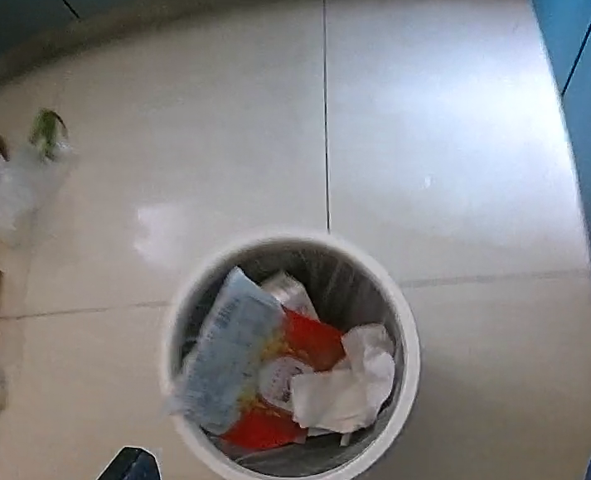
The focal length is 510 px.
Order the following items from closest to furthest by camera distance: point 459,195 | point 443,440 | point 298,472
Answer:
point 298,472 < point 443,440 < point 459,195

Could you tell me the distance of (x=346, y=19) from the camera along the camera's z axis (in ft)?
2.836

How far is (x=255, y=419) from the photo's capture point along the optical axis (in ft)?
1.612

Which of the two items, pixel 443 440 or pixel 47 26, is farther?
pixel 47 26

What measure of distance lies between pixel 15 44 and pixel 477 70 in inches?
36.15

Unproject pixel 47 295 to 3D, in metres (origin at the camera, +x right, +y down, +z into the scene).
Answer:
(-0.439, 0.085, 0.839)

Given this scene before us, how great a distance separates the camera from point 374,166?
2.491 feet

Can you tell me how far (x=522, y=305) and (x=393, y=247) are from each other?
0.640 ft

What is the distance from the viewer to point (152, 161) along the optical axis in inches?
34.04

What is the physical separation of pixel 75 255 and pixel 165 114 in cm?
28.7

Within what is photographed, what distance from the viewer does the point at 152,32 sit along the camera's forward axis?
38.45 inches

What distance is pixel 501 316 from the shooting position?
646 millimetres

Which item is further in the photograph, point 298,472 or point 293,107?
point 293,107

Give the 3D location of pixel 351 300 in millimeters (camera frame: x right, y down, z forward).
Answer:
(55, 60, 514)

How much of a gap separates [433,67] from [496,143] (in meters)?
0.169

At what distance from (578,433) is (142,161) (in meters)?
0.798

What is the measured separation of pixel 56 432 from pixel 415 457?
0.574 m

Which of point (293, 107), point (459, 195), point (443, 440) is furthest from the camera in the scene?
point (293, 107)

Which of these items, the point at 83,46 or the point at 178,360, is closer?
the point at 178,360

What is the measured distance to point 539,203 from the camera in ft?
2.235

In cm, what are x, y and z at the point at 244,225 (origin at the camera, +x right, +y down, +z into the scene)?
(-7.7, -2.2, 78.0)

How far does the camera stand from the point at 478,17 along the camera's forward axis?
0.804 metres

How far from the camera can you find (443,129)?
75.1 centimetres
